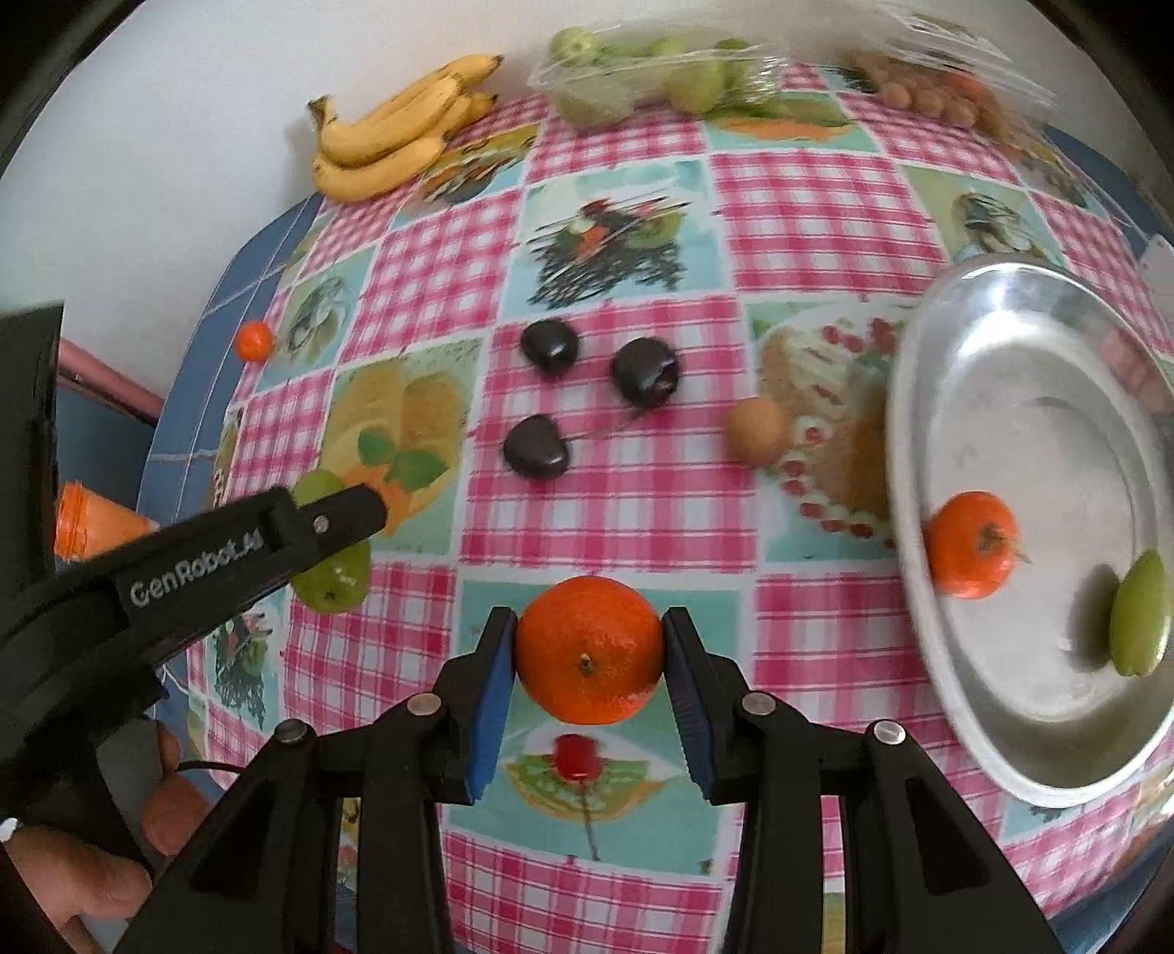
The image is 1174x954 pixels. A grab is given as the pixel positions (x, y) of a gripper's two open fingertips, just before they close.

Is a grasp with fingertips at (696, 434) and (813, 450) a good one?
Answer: Yes

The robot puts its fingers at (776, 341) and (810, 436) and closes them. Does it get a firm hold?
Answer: No

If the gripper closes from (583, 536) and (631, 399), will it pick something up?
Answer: No

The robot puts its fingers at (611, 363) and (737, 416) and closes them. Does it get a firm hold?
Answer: No

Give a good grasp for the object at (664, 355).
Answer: [[592, 404], [706, 363]]

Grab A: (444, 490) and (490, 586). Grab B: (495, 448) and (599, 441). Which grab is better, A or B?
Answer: B

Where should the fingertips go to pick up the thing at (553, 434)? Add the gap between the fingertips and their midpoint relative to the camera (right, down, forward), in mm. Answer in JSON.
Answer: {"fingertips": [[506, 498], [583, 412]], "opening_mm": 47, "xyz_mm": [-17, -20, 183]}

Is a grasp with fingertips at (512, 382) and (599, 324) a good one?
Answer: Yes

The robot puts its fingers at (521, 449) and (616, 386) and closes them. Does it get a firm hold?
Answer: No

